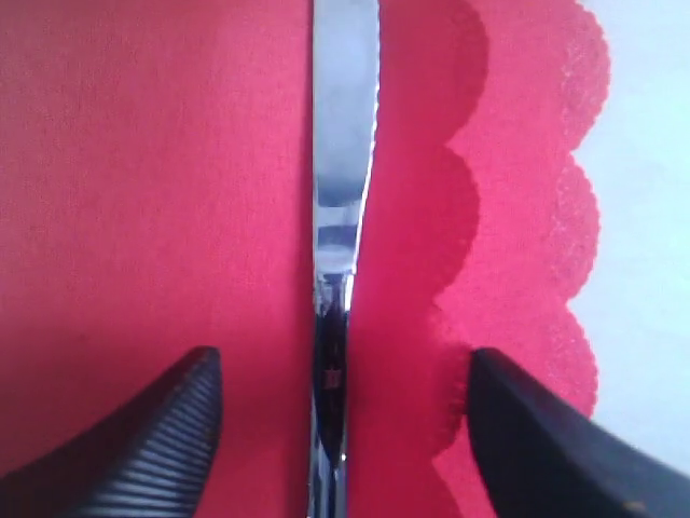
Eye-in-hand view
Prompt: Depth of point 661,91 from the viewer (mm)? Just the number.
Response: 137

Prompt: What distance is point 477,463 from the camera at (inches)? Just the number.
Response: 4.4

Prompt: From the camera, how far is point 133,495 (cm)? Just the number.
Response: 7.3

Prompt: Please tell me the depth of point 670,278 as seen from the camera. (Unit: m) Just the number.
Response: 0.136

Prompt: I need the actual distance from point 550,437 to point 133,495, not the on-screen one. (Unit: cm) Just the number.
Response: 6.1

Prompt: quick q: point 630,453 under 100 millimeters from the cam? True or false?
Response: true

